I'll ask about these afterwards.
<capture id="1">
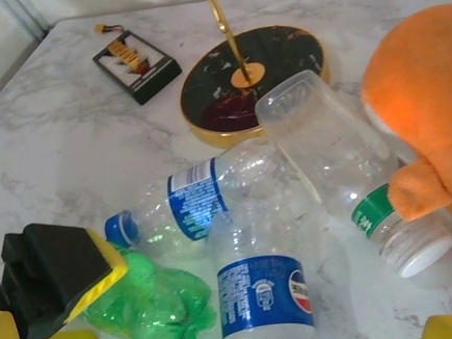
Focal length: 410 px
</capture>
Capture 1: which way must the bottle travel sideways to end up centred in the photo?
left
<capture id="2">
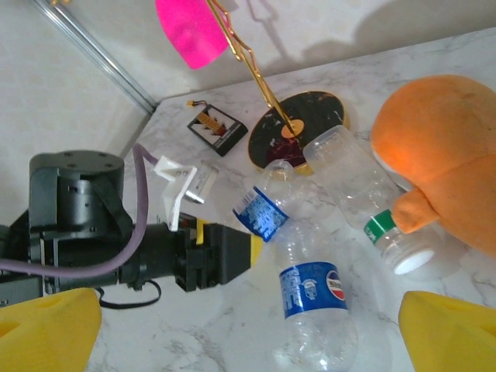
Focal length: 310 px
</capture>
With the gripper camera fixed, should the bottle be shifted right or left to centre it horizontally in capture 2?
left
